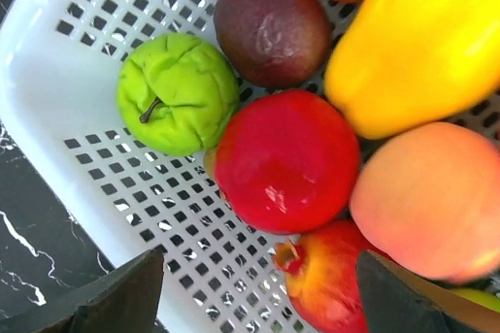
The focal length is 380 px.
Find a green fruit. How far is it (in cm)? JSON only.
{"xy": [178, 96], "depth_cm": 19.7}
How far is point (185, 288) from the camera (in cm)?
19.0
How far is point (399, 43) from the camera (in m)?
0.17
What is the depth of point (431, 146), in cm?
16.3
